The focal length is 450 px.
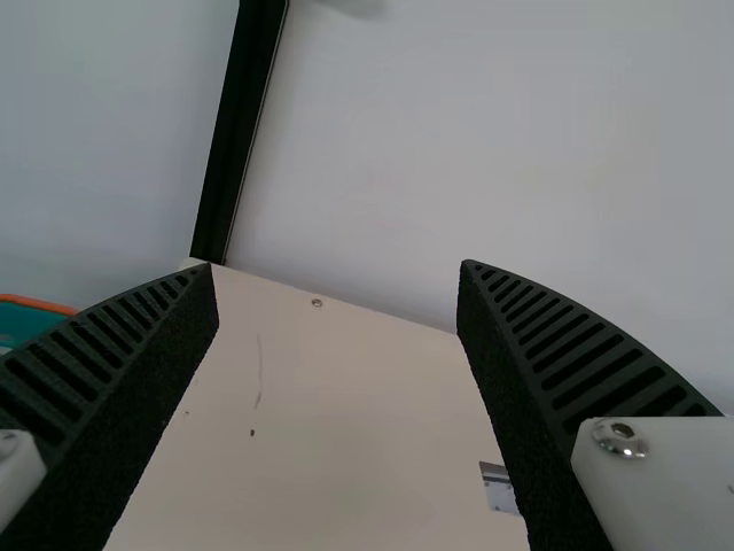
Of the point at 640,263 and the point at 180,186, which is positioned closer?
the point at 180,186

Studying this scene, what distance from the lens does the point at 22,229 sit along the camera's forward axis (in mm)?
566

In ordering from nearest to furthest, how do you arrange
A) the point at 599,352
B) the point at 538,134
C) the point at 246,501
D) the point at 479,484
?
the point at 599,352, the point at 246,501, the point at 479,484, the point at 538,134

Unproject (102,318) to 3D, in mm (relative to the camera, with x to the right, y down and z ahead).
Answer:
(-60, 11, 100)

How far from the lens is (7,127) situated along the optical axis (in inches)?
19.59

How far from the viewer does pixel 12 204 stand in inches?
21.58

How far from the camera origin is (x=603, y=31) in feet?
1.542

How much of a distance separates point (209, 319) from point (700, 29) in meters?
0.589

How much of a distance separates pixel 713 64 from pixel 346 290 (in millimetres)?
505

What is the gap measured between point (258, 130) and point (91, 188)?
0.730ft

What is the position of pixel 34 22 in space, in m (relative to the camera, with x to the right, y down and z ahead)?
(-0.334, -0.247, 0.446)

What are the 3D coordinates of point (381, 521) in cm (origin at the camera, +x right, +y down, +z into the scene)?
(1.2, 20.8, 36.4)

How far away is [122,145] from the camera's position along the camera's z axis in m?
0.513

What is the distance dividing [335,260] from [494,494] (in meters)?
0.334

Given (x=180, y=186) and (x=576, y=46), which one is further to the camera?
(x=180, y=186)

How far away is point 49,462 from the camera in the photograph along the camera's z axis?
67 mm

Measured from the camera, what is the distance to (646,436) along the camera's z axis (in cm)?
6.6

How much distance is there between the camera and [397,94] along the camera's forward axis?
0.495 metres

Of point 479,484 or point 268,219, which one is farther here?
point 268,219

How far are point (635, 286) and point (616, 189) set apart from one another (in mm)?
166

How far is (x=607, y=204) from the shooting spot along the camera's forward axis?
57.1 cm

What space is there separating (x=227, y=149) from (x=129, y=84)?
12.6cm

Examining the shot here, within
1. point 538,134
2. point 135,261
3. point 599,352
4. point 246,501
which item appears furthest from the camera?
point 135,261
